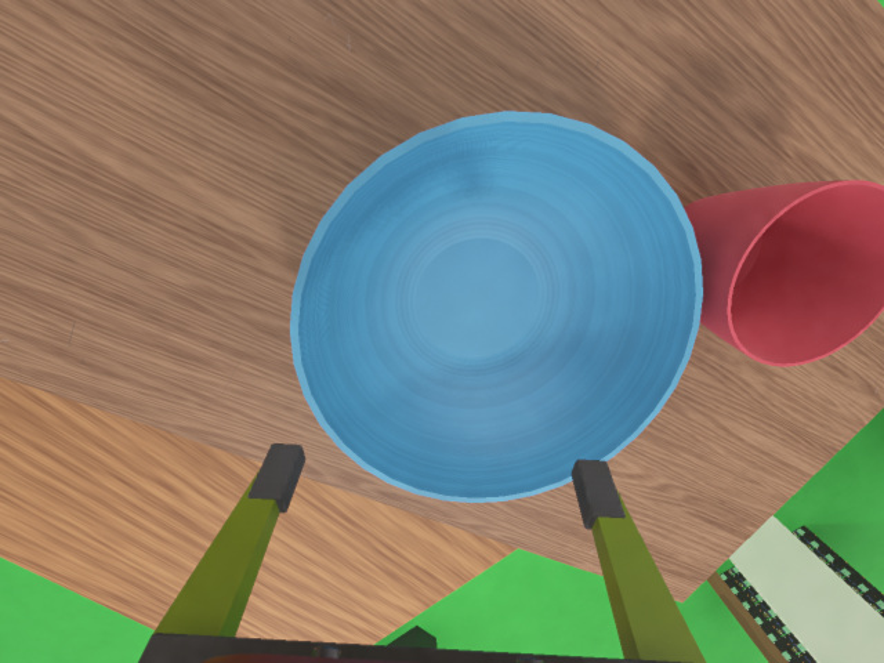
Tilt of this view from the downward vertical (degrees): 23°
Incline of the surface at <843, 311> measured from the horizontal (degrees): 85°
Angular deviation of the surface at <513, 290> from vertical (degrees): 90°
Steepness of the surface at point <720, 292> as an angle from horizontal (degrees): 87°
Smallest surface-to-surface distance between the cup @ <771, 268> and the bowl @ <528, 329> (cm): 0.7 centimetres
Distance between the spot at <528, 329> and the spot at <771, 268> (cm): 13.1 centimetres
